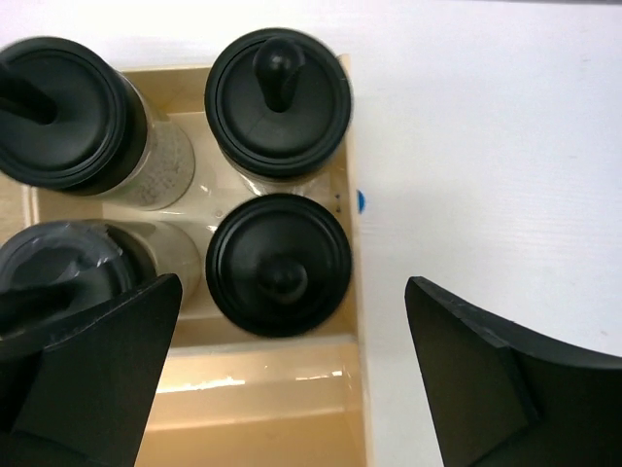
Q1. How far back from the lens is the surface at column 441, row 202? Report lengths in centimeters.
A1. 27.1 cm

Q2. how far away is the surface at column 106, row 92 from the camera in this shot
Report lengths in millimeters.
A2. 152 mm

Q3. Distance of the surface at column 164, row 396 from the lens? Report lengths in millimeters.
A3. 262 mm

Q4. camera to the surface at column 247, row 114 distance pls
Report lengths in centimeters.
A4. 15.4 cm

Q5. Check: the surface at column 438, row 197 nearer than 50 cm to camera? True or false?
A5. True

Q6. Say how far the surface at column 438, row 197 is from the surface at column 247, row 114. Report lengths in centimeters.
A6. 16.8 cm

